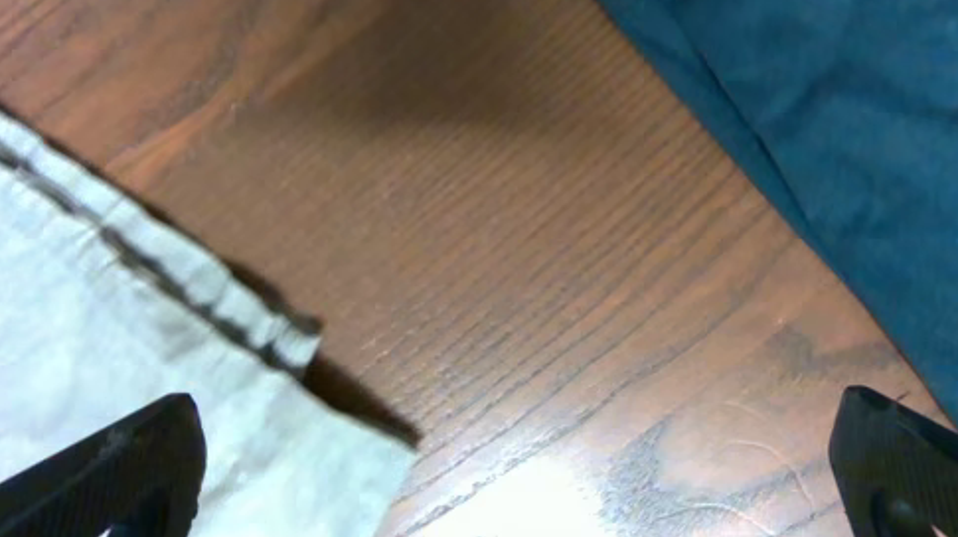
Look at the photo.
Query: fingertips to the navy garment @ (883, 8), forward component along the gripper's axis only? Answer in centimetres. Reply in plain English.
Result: Measured along the approach axis, the fingertips are short of the navy garment @ (883, 8) by 16.8 cm.
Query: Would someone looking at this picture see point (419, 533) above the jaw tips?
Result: No.
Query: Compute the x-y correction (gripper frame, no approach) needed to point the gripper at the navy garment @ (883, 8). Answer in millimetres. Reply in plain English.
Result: Aligning the claw with the navy garment @ (883, 8) in the gripper's frame takes 133 mm to the right and 43 mm up.
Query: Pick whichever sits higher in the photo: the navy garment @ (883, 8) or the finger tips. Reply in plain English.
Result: In the photo, the navy garment @ (883, 8) appears higher than the finger tips.
